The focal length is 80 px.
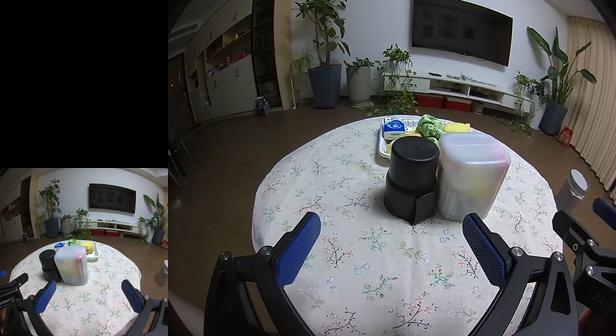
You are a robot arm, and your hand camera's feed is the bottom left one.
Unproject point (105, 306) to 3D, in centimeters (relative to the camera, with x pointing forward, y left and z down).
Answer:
(20.0, -6.5, 17.0)

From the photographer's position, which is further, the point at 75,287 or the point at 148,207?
the point at 148,207

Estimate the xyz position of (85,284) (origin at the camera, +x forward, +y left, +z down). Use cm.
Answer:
(28.2, -0.4, 12.2)

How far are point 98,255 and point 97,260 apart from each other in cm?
3.1

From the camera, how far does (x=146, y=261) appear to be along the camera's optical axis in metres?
1.096

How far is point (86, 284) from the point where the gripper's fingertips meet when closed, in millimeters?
177

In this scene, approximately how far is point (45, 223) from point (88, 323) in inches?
85.86

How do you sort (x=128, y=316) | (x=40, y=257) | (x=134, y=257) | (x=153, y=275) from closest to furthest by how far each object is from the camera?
1. (x=128, y=316)
2. (x=40, y=257)
3. (x=153, y=275)
4. (x=134, y=257)

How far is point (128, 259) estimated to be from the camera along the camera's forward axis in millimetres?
412

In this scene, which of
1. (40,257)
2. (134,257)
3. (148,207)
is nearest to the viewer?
(40,257)

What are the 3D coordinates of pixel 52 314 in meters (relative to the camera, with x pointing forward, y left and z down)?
(0.174, 0.103, 0.191)

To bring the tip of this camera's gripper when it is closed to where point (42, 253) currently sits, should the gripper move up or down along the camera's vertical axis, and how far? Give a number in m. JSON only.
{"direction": "up", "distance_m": 0.041}

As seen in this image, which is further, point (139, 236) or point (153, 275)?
point (139, 236)

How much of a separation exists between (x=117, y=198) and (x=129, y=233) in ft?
3.553

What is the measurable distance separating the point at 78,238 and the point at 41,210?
1.608m

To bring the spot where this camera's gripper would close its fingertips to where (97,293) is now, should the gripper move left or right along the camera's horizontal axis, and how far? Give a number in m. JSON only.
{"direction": "right", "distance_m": 0.037}

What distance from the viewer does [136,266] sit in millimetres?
358

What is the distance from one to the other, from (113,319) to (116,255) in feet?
1.163

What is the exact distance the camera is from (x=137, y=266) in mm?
1003

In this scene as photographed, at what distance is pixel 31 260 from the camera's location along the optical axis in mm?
423

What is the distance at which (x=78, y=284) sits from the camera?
27.5cm

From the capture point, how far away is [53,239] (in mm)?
1953

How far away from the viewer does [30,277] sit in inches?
11.98

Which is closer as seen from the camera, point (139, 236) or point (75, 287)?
point (75, 287)

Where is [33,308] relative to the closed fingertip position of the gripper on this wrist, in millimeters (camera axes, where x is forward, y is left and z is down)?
(-80, 55, 3)

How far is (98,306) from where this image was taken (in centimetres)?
20.3

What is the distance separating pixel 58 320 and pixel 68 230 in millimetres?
1991
